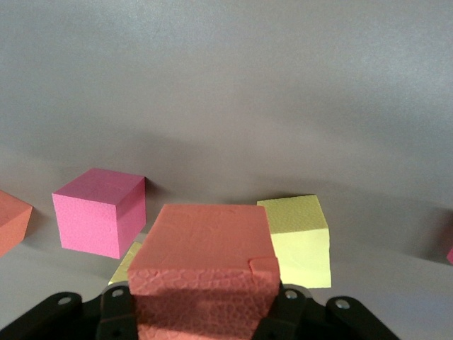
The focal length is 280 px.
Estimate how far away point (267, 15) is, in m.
0.215
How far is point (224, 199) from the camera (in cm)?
28.7
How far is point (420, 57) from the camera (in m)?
0.215
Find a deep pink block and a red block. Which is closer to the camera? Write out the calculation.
Deep pink block: at (100, 207), depth: about 23.5 cm
Red block: at (203, 273), depth: about 10.4 cm
Compare the depths: 10.4 < 23.5
Closer: red block
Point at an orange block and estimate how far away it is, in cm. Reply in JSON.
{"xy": [15, 210], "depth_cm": 30.6}
